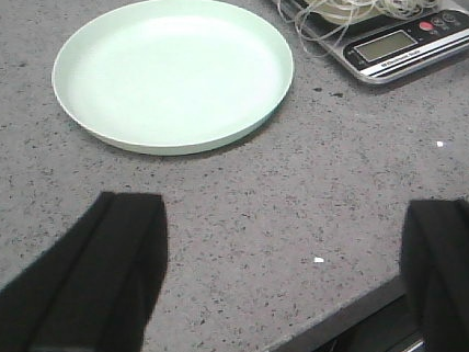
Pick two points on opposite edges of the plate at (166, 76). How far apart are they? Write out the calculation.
True span ≈ 17.8 cm
Edge pixels: (52, 76), (292, 76)
Apparent span = 292 − 52 = 240 px
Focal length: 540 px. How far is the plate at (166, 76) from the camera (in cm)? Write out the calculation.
Depth = focal length × true span / apparent span = 540 × 17.8 / 240 = 40.0 cm
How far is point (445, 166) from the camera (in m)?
0.385
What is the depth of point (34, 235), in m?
0.326
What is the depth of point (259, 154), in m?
0.382
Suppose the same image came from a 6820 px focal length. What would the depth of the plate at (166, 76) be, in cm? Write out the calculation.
Depth = focal length × true span / apparent span = 6820 × 17.8 / 240 = 505.8 cm
